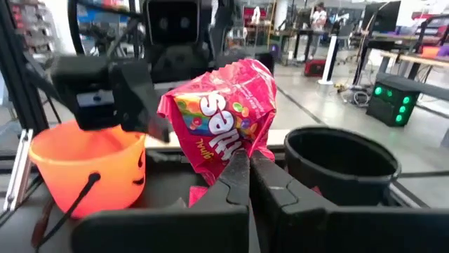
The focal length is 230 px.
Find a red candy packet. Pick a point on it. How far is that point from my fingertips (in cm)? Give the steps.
Where the fingertips would meet: pixel (245, 164), depth ≈ 10.9 cm
Red candy packet: pixel (219, 109), depth ≈ 10.8 cm
Ahead = object depth − fingertip depth = 10.8 − 10.9 = -0.1 cm
Right of the fingertips ≈ -1.2 cm
Down from the fingertips ≈ -2.6 cm
Straight-line distance = √(ahead² + right² + down²) = √((-0.1)² + (-1.2)² + (-2.6)²) = 2.9 cm
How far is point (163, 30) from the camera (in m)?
0.198
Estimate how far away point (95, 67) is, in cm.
17.6
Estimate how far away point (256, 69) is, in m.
0.122
